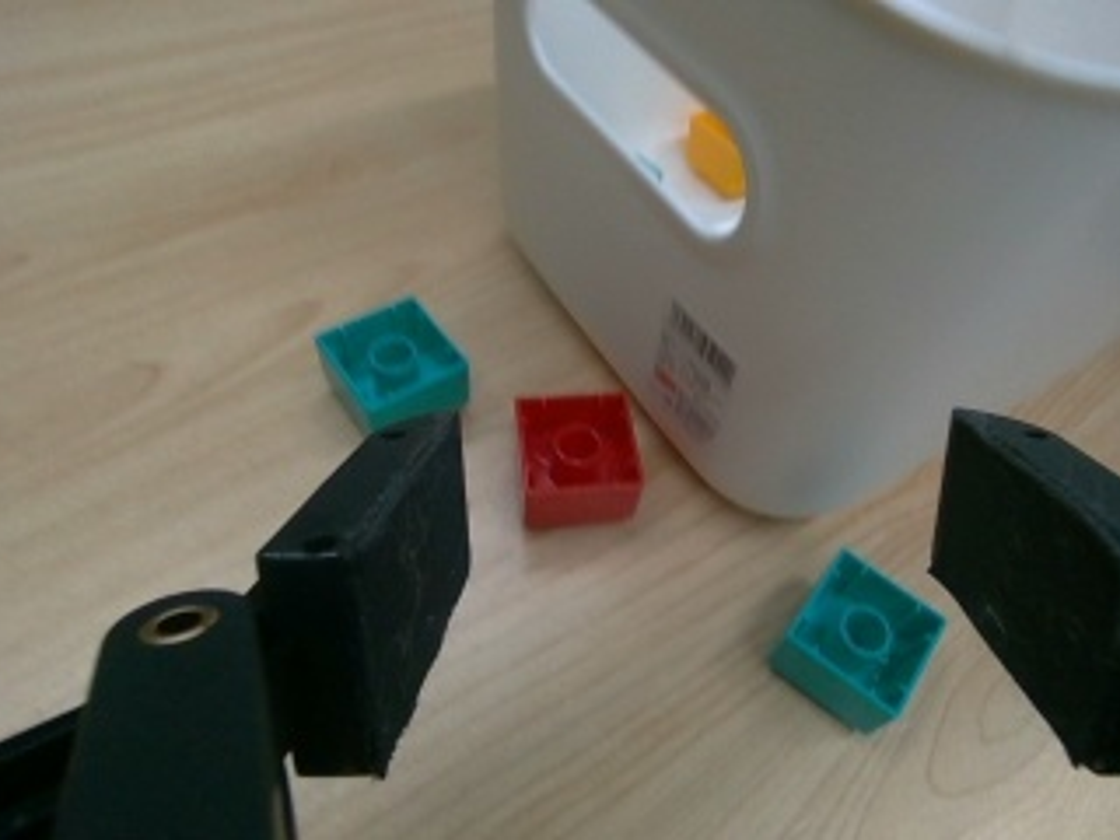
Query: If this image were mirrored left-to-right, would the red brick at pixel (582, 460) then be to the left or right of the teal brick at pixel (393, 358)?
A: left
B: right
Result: A
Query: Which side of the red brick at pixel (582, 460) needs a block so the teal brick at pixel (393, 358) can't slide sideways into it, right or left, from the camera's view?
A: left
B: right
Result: A
